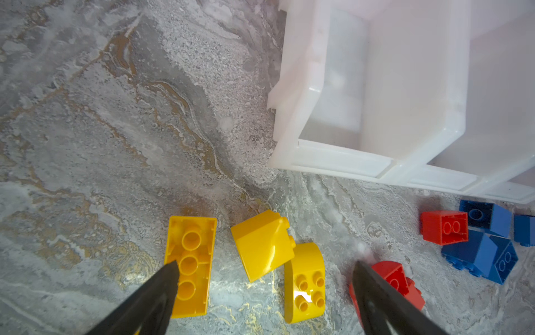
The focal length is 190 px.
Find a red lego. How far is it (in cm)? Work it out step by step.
Pixel: (444, 225)
Endpoints: (421, 228), (467, 228)
Span in pixels = 467 - 421 = 46 px
True span ≈ 5.7 cm
Distance from the camera = focal length × true span / span in pixels = 190 × 5.7 / 46 = 23.5 cm
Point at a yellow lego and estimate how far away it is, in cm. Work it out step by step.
Pixel: (264, 242)
Endpoints: (240, 255), (287, 233)
Span in pixels = √((287 - 240)² + (255 - 233)²) = 52 px
True span ≈ 3.9 cm
Distance from the camera = focal length × true span / span in pixels = 190 × 3.9 / 52 = 14.2 cm
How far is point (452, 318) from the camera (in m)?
0.247
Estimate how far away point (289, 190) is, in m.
0.181
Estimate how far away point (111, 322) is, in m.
0.060
